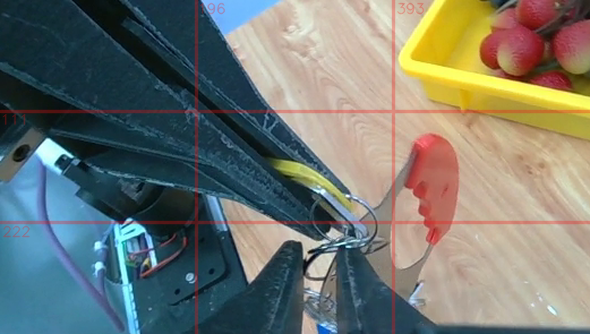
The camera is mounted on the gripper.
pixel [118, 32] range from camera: 10 centimetres.
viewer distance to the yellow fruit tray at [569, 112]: 38 centimetres.
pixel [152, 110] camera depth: 10 centimetres.
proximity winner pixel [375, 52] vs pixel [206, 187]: Pixel [206, 187].
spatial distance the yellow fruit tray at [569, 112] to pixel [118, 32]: 38 centimetres.
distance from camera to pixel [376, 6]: 60 centimetres.
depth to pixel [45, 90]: 9 centimetres.
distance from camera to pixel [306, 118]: 55 centimetres.
